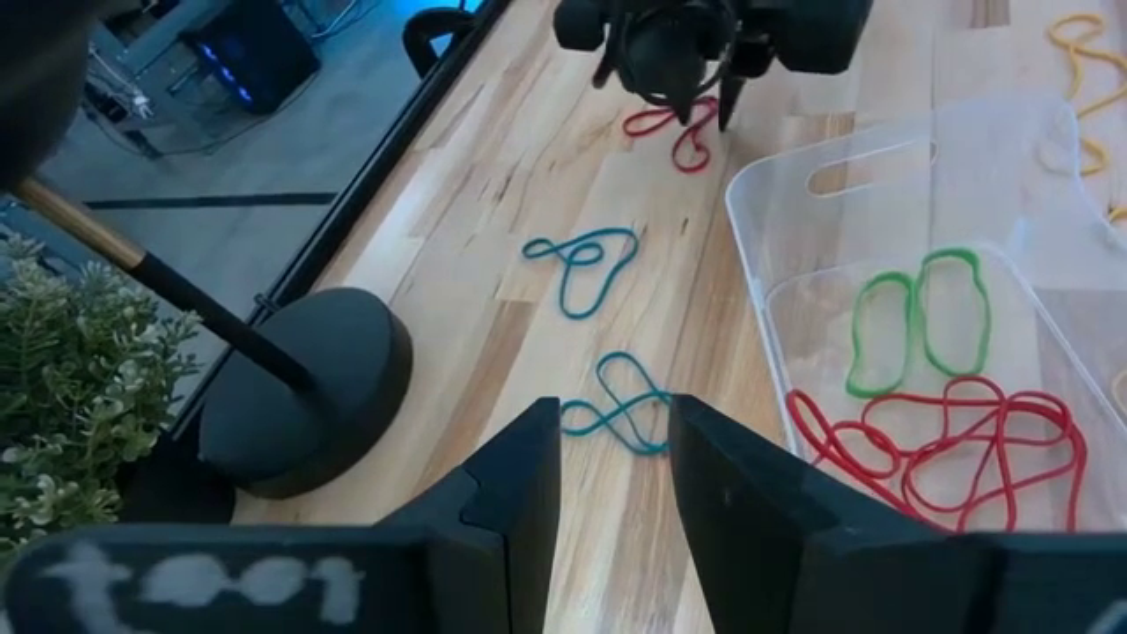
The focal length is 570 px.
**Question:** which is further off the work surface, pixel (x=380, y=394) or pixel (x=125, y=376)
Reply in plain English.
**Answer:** It's pixel (x=125, y=376).

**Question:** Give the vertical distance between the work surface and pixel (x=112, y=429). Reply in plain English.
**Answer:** Its height is 4.8 inches.

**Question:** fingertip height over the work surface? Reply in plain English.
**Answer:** The drop is 6.8 inches.

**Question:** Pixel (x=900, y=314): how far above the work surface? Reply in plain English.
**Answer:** It's 0.0 inches up.

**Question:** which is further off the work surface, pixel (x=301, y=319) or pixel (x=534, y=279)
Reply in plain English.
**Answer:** It's pixel (x=301, y=319).

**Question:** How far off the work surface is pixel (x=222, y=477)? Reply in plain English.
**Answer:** Its height is 0.7 inches.

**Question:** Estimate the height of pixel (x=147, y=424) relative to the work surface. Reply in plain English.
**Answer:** It's 4.3 inches up.

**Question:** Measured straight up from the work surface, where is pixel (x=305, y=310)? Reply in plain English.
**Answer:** Its height is 1.1 inches.

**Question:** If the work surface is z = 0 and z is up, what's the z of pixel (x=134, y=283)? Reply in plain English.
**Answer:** Its height is 5.3 inches.

